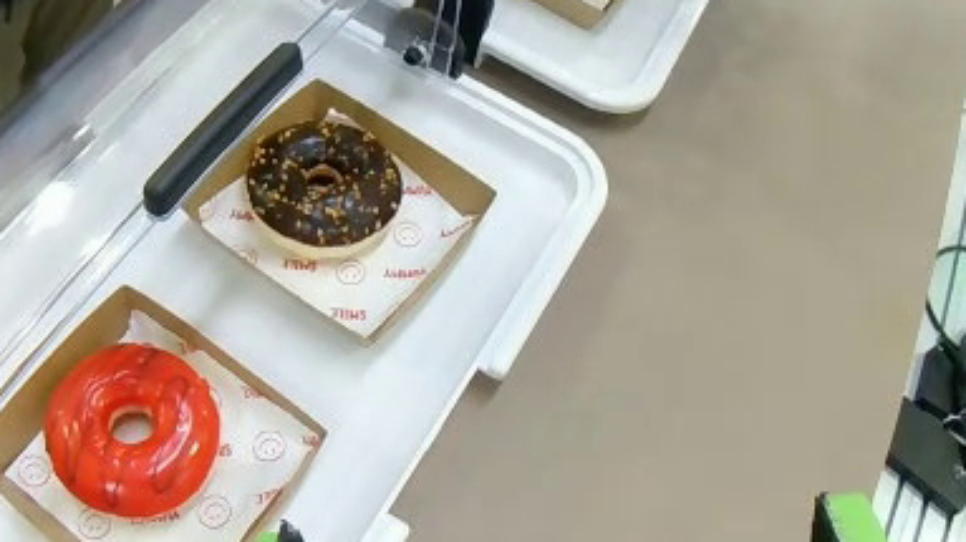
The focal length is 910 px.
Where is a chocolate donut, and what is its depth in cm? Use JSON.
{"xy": [321, 180], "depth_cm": 52.9}
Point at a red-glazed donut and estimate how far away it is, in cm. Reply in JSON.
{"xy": [142, 477], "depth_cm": 42.1}
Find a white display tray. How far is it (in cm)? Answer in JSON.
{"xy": [384, 394], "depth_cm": 50.2}
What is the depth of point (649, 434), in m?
0.530
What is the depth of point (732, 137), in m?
0.661
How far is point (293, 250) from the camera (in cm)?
52.3
